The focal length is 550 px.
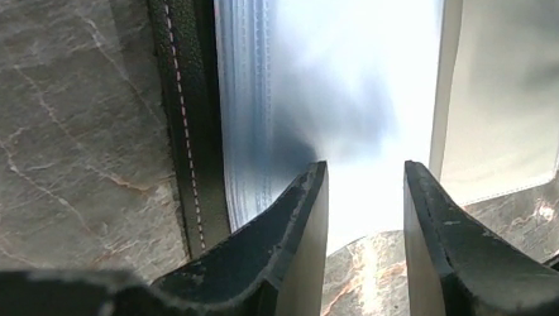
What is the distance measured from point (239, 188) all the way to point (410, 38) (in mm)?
60

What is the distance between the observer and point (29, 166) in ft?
0.405

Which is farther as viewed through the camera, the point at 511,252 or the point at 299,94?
the point at 299,94

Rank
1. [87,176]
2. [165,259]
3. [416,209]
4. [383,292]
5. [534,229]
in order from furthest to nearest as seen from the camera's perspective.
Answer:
[534,229]
[383,292]
[165,259]
[87,176]
[416,209]

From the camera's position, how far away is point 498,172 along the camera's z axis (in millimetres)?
191

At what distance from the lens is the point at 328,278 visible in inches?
7.31

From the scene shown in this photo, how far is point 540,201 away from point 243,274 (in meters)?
0.193

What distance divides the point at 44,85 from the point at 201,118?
33 millimetres

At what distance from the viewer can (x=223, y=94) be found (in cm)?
13.1

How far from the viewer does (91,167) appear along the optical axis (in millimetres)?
130

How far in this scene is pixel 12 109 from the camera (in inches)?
4.57

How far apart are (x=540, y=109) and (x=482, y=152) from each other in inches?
1.07

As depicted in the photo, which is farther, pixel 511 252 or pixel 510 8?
pixel 510 8

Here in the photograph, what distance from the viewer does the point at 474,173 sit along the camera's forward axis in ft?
0.608

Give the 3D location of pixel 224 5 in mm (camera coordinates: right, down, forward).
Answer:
(-12, -33, 120)

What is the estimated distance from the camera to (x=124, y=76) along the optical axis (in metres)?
0.123

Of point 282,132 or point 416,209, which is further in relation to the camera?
point 282,132

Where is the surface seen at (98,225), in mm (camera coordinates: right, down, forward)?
(-41, 15, 137)

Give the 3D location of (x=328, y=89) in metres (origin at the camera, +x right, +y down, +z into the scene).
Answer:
(0.013, -0.018, 0.140)

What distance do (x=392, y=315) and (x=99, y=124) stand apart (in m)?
0.139

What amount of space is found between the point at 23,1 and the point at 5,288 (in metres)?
0.085

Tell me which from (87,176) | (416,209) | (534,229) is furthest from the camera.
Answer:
(534,229)

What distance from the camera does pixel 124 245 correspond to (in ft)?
0.470
